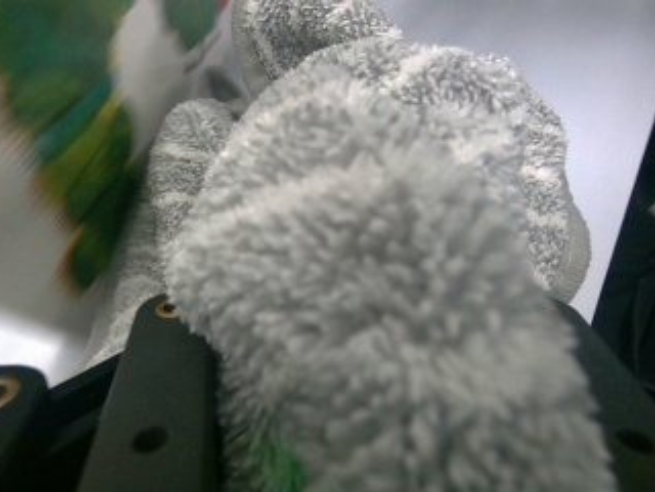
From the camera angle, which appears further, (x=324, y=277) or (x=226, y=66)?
(x=226, y=66)

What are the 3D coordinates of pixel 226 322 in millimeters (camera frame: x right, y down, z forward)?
(-15, 11, 66)

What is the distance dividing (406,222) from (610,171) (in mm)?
173

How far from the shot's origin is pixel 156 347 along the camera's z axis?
0.066m

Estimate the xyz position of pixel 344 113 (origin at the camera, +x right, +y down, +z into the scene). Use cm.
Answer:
(0.3, -2.2, 7.5)

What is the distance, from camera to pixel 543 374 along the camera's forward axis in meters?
0.058

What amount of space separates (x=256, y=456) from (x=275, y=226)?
0.033 metres

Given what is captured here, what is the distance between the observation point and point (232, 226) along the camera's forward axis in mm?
72

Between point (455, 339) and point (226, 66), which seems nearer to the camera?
point (455, 339)

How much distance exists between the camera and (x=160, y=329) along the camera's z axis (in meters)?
0.070

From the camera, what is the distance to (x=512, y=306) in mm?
62

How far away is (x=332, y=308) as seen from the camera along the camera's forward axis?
2.39 inches

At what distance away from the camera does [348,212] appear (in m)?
0.065

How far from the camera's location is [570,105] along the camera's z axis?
0.674 ft

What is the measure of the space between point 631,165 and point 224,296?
20.0 centimetres

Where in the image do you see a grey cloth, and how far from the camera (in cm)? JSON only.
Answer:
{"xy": [383, 255], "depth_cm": 6.2}
